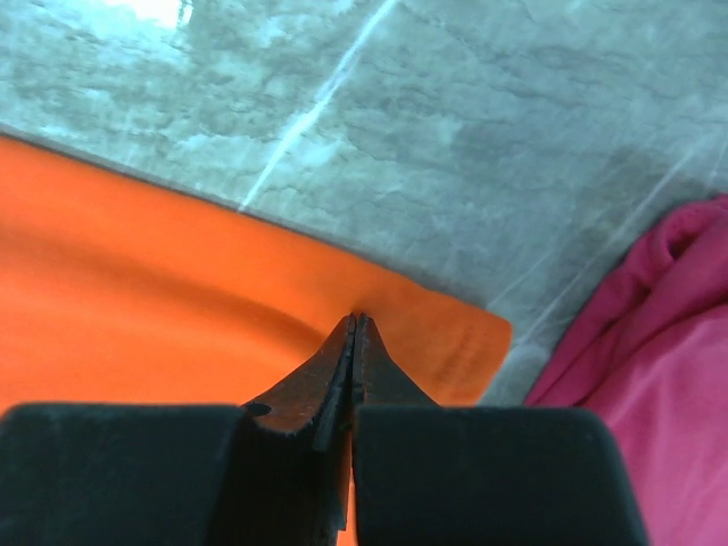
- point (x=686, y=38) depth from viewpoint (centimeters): 14
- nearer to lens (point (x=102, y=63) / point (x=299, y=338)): point (x=102, y=63)
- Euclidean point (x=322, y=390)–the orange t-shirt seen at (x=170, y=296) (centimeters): 8
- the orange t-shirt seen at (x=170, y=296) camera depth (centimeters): 14
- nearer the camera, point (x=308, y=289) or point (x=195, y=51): point (x=195, y=51)
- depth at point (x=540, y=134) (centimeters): 14
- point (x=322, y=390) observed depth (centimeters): 8
